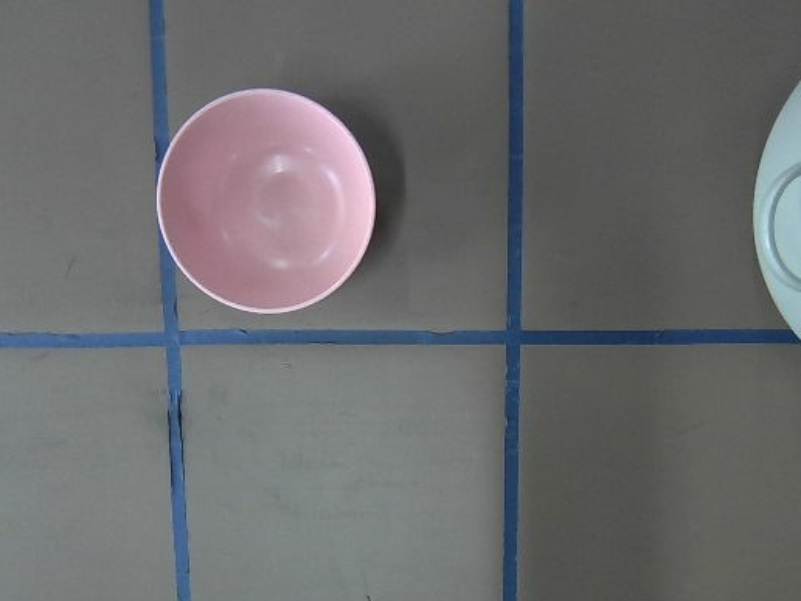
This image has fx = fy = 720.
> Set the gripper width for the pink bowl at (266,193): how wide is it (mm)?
132
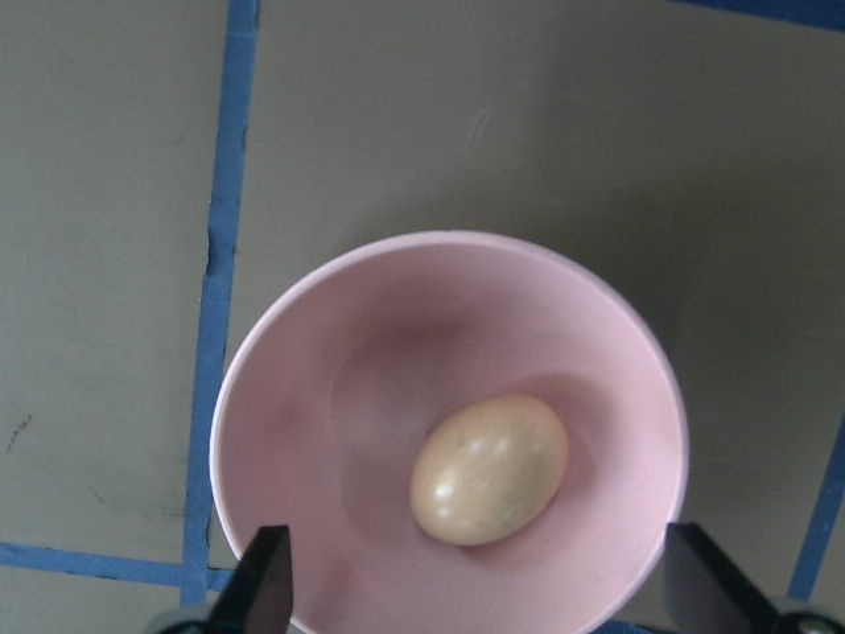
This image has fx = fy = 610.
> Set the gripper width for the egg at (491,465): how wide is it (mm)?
58
